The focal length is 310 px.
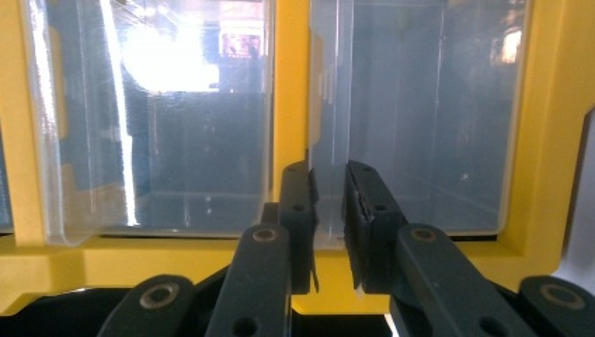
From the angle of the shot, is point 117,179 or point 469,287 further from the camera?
point 117,179

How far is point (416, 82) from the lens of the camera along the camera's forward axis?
9.6 centimetres

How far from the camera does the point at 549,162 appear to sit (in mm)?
96

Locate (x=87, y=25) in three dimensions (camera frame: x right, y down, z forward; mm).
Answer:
(-63, -43, 91)

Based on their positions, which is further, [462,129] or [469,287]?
[462,129]

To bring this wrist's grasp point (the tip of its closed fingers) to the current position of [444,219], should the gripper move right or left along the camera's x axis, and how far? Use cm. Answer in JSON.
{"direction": "right", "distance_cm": 3.9}

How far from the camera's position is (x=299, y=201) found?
2.99 inches

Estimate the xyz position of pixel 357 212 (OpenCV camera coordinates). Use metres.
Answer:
(0.015, 0.011, 0.078)

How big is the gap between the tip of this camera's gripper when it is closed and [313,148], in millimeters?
27

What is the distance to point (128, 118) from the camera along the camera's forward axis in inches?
3.78

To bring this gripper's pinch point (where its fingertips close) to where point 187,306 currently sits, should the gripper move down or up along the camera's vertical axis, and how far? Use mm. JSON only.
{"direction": "down", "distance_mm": 18}

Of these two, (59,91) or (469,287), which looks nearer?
(469,287)

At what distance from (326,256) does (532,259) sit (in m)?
0.065

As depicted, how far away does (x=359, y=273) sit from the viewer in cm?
7.8

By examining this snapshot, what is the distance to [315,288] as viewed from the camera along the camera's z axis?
0.093 m

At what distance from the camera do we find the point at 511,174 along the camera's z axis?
9.8cm

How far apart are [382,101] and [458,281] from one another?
58 millimetres

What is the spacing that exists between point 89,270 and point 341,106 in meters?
0.094

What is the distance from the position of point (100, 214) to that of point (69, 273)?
0.86 inches

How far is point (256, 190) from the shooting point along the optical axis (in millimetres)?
98

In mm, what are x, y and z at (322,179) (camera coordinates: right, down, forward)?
(7, 3, 91)

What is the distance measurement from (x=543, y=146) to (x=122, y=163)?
0.139 meters

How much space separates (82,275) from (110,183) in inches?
1.26

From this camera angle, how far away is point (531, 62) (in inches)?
3.66

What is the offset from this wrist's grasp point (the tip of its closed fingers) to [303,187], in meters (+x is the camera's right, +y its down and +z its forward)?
(-0.008, -0.002, -0.032)
